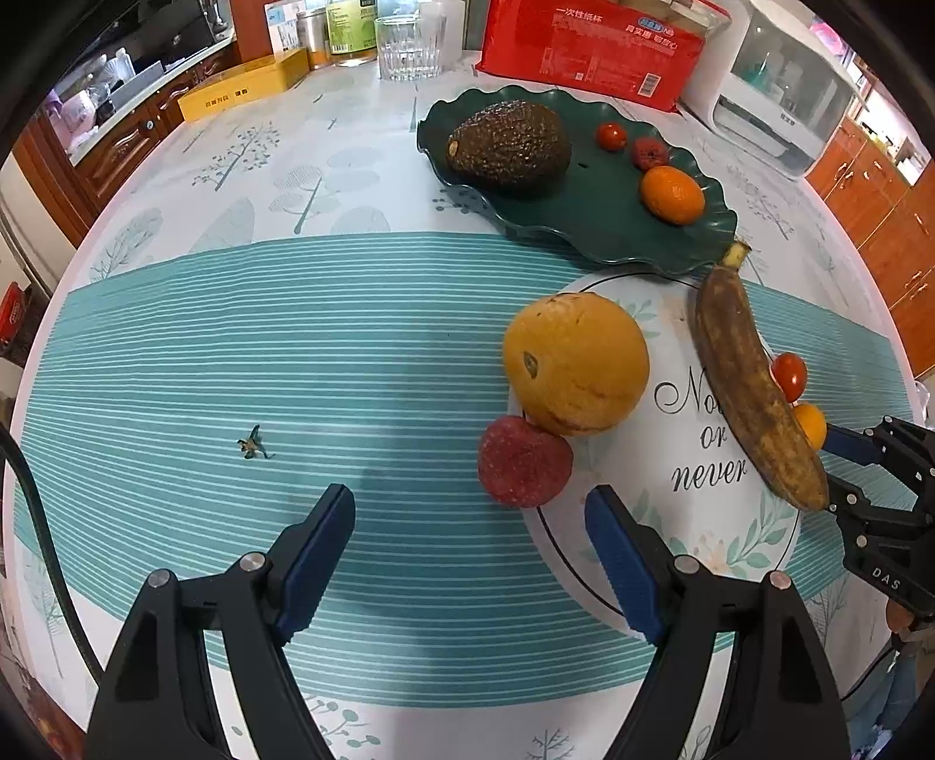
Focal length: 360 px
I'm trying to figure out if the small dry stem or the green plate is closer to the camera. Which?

the small dry stem

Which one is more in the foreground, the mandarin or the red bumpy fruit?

the red bumpy fruit

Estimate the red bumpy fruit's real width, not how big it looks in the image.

1.3 in

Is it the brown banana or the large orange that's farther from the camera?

the brown banana

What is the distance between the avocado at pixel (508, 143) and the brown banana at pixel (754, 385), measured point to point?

6.7 in

